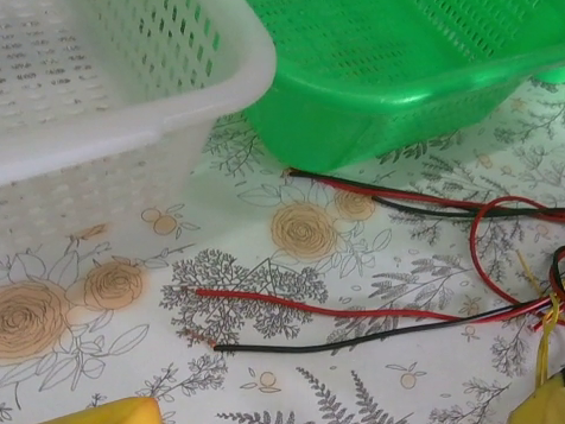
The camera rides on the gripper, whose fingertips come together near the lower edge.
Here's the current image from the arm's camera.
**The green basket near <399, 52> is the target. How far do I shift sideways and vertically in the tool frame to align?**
right: 4.4 centimetres; up: 4.9 centimetres

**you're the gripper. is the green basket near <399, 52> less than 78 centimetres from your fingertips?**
yes

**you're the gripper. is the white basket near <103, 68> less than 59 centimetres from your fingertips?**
yes

